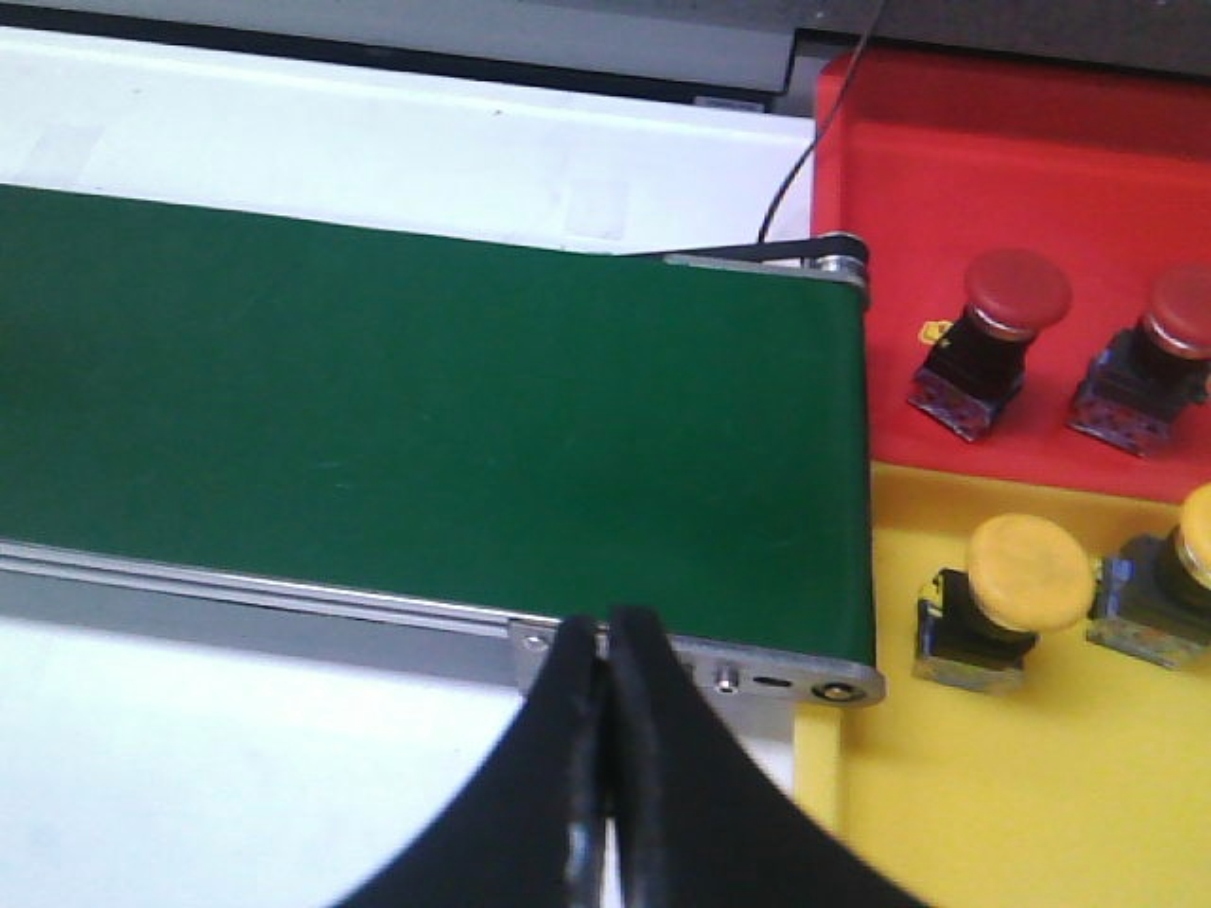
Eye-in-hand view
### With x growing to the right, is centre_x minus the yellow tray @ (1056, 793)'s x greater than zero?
No

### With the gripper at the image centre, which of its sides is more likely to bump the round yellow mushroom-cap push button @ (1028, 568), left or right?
Right

